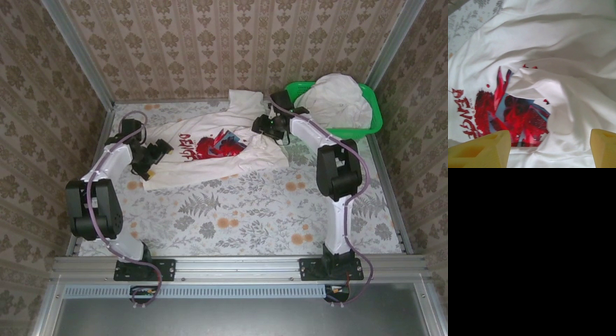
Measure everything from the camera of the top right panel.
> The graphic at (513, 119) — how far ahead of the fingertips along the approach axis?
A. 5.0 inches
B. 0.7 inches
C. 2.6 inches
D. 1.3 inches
A.
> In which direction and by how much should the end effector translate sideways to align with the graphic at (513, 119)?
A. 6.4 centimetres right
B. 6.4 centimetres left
B.
